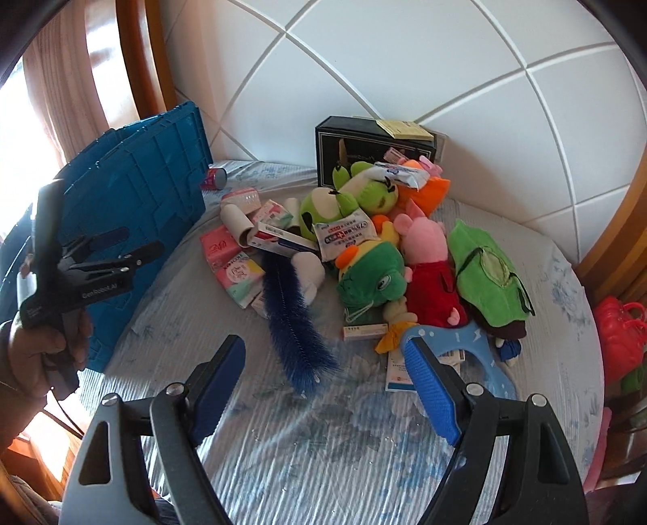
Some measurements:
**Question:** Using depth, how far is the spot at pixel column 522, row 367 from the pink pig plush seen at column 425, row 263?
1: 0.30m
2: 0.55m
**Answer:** 1

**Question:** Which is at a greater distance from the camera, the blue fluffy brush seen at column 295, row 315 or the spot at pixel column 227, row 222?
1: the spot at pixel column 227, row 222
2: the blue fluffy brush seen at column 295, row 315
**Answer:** 1

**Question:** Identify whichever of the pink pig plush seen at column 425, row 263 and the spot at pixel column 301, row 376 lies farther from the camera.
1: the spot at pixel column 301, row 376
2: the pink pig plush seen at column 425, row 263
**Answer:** 2

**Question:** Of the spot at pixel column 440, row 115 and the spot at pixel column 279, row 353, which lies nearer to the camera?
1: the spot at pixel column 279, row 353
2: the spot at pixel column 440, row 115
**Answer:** 1

